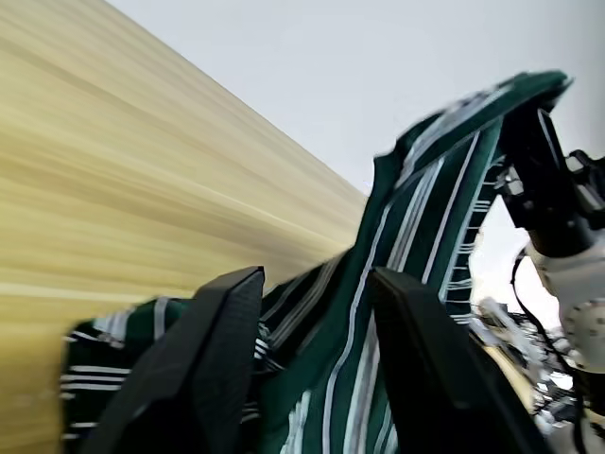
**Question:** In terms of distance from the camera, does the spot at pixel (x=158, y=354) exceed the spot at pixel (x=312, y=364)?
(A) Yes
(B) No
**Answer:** B

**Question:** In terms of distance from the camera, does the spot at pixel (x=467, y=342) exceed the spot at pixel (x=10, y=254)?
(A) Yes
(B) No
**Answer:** B

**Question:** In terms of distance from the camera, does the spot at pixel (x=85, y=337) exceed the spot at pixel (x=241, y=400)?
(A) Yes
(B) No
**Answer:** A

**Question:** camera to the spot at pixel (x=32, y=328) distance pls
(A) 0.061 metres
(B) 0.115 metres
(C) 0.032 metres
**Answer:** B

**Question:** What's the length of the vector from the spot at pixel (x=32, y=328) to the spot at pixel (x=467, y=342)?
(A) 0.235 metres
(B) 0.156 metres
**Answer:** B

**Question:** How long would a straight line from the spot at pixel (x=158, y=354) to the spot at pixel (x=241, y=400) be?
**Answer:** 0.033 metres

